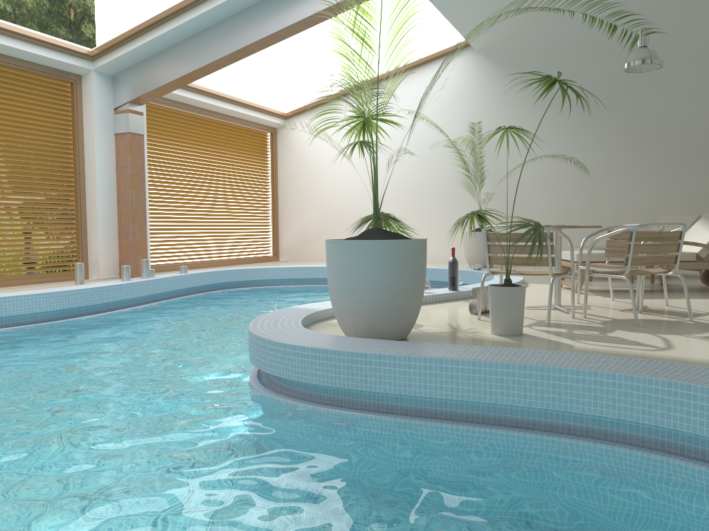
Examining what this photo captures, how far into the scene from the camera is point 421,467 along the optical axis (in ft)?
8.18

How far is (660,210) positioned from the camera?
10.7 meters

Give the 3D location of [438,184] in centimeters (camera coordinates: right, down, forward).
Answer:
(169, -162, 1233)

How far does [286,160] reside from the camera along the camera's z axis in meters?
13.8

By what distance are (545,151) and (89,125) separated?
782 cm

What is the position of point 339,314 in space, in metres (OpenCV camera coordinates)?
(-0.09, 0.31, 3.87)

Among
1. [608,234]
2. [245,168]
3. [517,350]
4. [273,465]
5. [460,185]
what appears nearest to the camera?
[273,465]

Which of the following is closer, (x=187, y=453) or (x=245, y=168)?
(x=187, y=453)

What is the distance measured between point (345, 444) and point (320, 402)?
686 mm

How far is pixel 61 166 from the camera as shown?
897 centimetres

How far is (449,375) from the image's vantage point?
9.83 ft

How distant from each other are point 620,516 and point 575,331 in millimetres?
2249

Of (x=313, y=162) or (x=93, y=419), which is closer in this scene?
(x=93, y=419)

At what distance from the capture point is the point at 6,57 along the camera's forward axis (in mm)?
7919

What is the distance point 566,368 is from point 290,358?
1.47m

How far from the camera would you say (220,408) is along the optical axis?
335 cm

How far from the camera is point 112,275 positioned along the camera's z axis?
9.29m

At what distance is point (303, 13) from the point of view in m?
7.82

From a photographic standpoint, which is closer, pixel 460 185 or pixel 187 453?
pixel 187 453

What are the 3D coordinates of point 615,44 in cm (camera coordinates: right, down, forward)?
(460, -390, 1083)

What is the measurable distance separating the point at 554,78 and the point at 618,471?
244 centimetres

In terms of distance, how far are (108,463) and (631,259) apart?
3.69 m

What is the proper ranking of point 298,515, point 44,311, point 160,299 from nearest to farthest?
point 298,515 → point 44,311 → point 160,299
